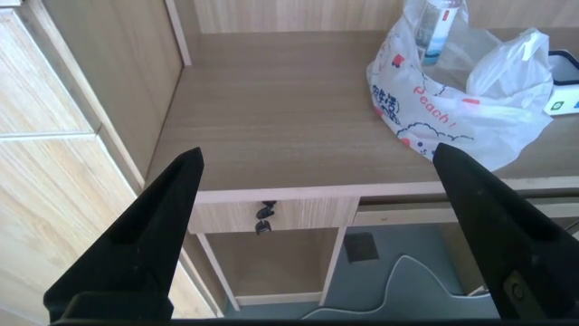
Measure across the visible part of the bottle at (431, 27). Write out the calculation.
Physical span ≈ 5.1 cm
Edge pixels: (420, 23), (447, 34)
Span in pixels = √((447 − 420)² + (34 − 23)²) = 29 px
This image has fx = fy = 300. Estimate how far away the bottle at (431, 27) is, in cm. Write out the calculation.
Distance from the camera = focal length × physical span / span in pixels = 300 × 5.1 / 29 = 52.8 cm
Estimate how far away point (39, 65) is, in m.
0.270
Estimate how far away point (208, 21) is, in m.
0.678
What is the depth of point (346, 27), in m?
0.701
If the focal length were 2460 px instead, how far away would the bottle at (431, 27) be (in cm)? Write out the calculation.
Distance from the camera = focal length × physical span / span in pixels = 2460 × 5.1 / 29 = 432.6 cm
